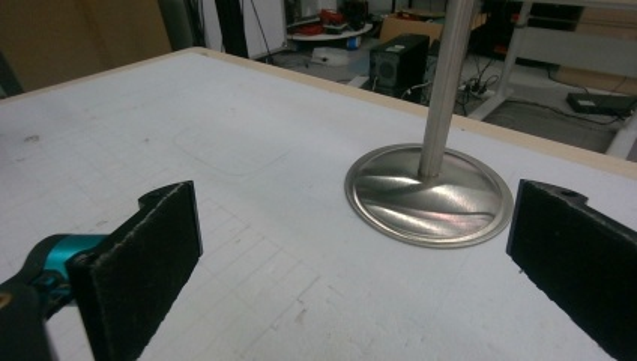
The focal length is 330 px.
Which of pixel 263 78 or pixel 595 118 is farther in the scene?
pixel 595 118

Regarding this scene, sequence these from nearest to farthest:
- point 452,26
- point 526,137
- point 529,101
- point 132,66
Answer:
point 452,26
point 526,137
point 132,66
point 529,101

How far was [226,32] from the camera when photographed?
1.453 m

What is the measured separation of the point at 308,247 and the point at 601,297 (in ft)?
0.643

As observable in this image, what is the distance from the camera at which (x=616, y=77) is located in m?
1.804

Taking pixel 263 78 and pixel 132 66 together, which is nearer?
pixel 263 78

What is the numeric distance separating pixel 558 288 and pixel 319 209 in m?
0.213

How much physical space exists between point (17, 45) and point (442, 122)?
76.72 inches

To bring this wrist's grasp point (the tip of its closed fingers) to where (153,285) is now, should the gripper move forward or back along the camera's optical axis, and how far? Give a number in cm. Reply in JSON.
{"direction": "back", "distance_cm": 4.4}

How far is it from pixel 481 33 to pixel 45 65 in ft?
9.167

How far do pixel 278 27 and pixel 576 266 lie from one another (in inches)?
107.45

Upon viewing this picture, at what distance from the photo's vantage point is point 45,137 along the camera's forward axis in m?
0.418

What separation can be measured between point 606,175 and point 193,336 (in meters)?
0.370

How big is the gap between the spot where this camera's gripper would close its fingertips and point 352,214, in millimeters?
164

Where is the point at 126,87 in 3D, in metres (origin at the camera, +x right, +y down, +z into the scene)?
(-0.323, -0.158, 0.549)

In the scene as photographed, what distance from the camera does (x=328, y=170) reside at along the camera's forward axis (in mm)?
324

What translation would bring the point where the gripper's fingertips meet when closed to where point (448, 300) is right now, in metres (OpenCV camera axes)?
(0.074, 0.067, 0.093)

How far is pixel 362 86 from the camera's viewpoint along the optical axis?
1851 millimetres

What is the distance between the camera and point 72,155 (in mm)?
377

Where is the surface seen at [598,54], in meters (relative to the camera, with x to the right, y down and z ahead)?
(1.241, -0.557, 1.431)

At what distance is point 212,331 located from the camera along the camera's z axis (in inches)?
7.73

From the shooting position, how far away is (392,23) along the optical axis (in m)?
2.541

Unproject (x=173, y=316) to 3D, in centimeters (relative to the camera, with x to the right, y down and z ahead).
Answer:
(-9.2, 8.6, 20.6)

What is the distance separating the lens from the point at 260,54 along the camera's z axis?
2.475 meters

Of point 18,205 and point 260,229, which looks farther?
point 18,205

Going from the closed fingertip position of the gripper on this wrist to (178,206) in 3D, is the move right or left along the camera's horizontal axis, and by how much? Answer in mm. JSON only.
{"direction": "left", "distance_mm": 43}

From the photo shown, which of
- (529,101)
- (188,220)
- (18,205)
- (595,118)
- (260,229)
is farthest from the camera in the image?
(529,101)
